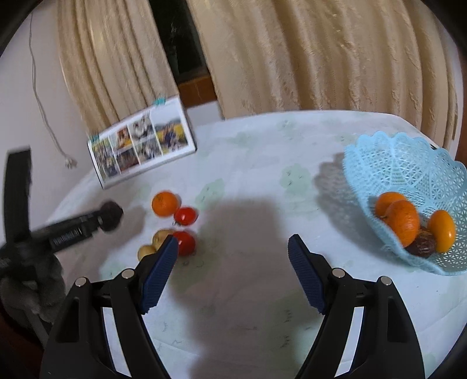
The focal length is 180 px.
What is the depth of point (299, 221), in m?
0.18
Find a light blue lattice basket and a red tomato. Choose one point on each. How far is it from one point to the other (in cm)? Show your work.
Light blue lattice basket: pixel (380, 163), depth: about 17.8 cm
Red tomato: pixel (187, 244), depth: about 17.3 cm
Offset across the image: about 26.1 cm
Depth offset = 17.8 - 17.3 = 0.5 cm
Total distance = sqrt(offset across the image^2 + depth offset^2) = sqrt(26.1^2 + 0.5^2) = 26.1 cm
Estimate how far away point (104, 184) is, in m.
0.41
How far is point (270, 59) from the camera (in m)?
0.44
